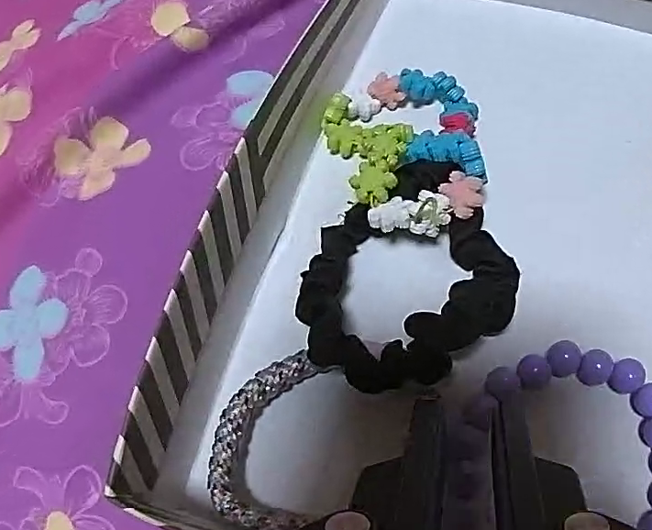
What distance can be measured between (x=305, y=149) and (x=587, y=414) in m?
0.121

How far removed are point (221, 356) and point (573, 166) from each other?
0.127 metres

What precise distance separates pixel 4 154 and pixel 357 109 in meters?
0.155

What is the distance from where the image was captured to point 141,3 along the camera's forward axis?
24.9cm

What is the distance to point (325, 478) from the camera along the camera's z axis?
142 millimetres

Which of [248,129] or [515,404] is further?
[248,129]

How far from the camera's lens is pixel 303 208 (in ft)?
0.600

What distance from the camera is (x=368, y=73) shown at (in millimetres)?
208

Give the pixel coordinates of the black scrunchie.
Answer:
[409, 300]

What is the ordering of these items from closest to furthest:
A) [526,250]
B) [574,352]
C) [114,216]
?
[574,352] < [526,250] < [114,216]

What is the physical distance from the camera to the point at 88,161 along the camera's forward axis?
0.705ft

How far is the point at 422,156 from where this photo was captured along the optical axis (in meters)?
0.165

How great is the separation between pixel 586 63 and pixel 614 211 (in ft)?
0.233

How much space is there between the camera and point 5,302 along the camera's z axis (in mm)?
192

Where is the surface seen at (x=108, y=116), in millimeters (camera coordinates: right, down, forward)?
(-94, -60, 219)

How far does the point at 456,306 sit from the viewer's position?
144 millimetres

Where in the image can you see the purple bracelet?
(651, 423)

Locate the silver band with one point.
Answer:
(239, 447)

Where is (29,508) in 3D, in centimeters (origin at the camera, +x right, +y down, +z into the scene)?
(-10.2, 7.6, 15.4)

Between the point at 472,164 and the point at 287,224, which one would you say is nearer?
the point at 472,164
